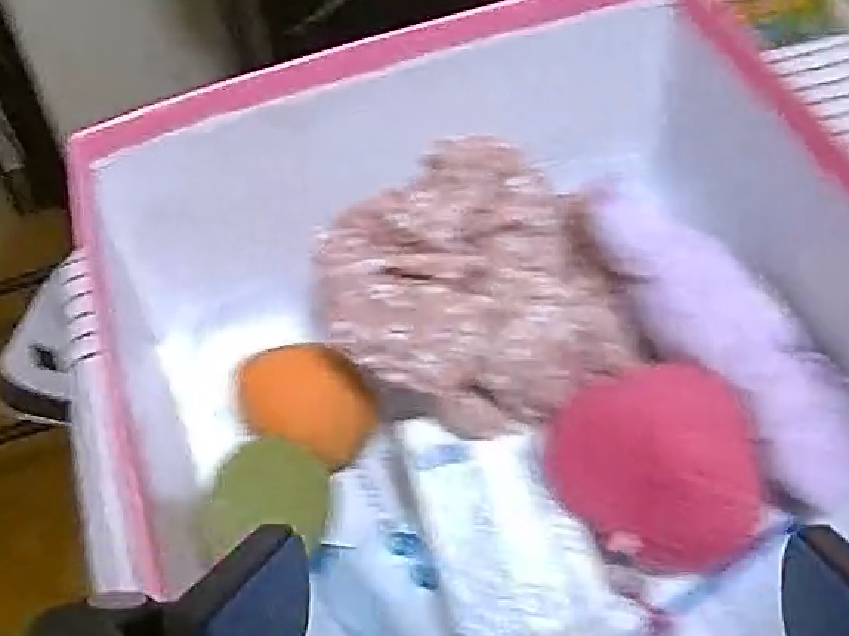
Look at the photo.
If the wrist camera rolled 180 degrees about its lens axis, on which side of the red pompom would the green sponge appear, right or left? right
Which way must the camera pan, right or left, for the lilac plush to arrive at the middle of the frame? right
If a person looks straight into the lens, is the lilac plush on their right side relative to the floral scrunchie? no
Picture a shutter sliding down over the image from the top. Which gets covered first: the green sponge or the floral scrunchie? the floral scrunchie
